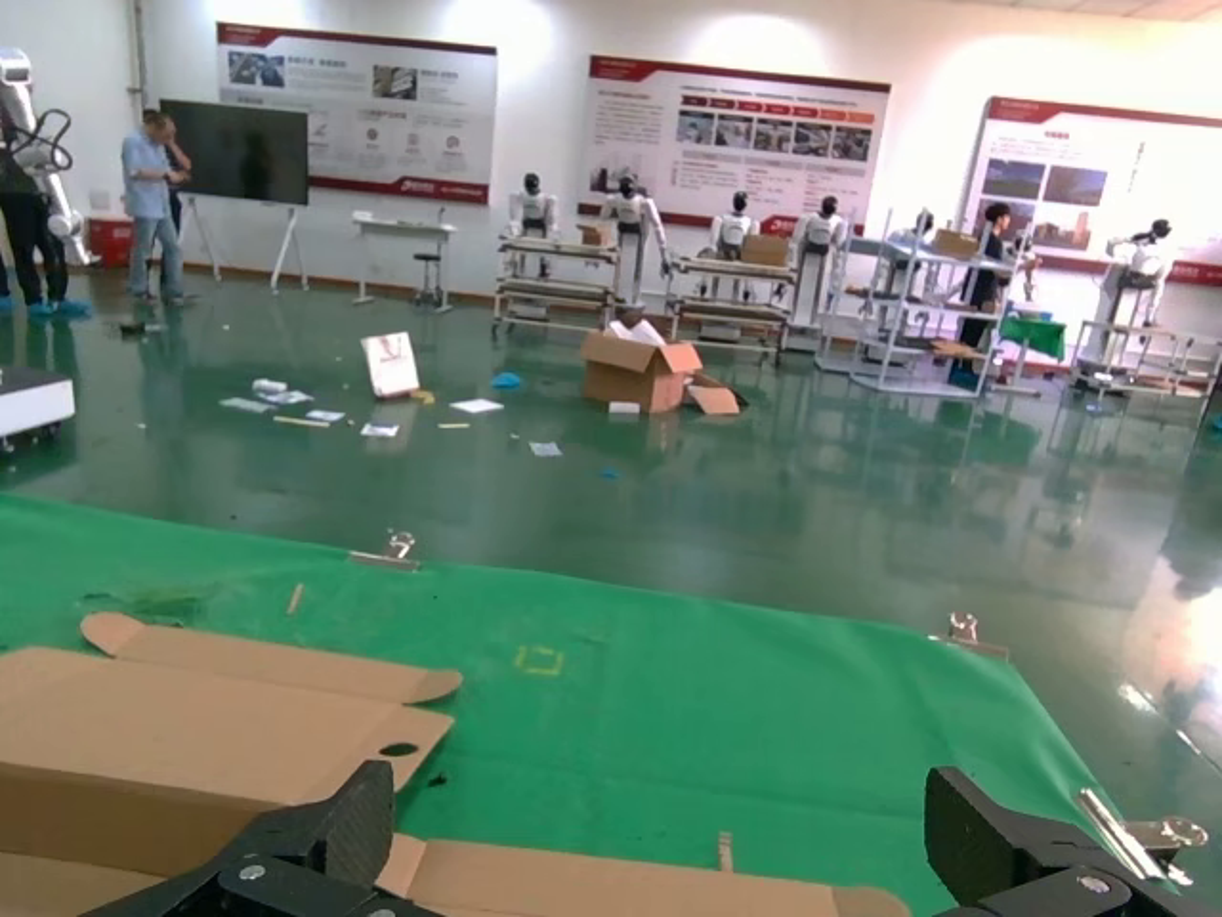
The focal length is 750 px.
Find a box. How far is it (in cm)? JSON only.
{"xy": [625, 371], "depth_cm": 409.1}
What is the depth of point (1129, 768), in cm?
168.3
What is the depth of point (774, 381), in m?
5.211
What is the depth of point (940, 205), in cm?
512.6
